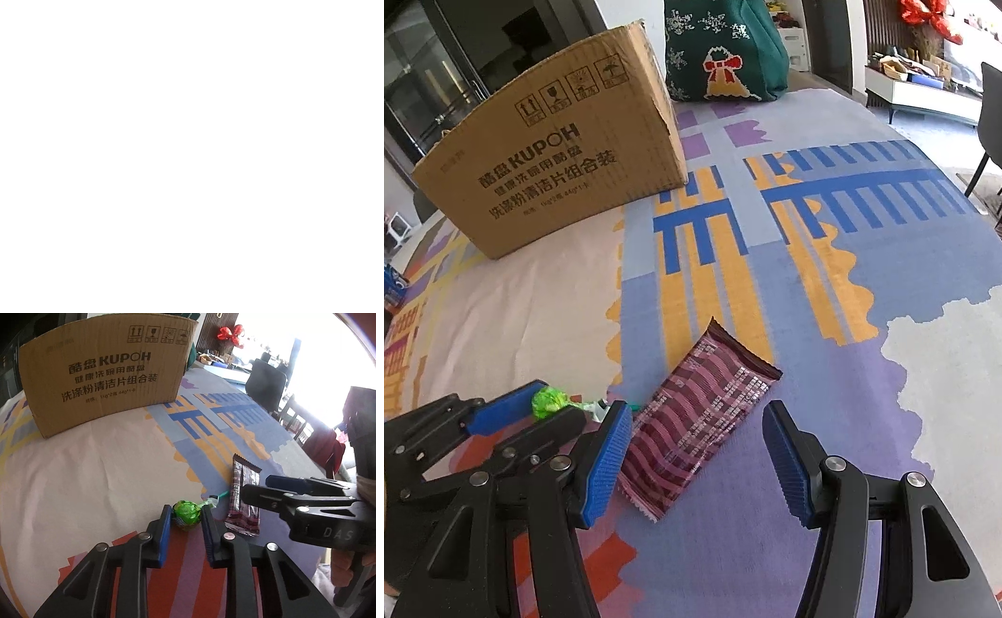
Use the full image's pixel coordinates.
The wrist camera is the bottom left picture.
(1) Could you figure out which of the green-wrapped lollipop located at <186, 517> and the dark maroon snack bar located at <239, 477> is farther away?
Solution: The dark maroon snack bar, it's more distant.
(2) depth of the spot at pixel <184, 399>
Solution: Estimated at 0.244 m.
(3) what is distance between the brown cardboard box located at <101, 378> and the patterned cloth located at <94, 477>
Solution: It's about 0.118 m.
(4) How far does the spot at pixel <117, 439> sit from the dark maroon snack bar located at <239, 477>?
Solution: Somewhere around 0.150 m.
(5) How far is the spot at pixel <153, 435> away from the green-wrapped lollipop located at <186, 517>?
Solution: I get 0.115 m.
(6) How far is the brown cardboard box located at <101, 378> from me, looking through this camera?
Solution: That's 0.123 m.
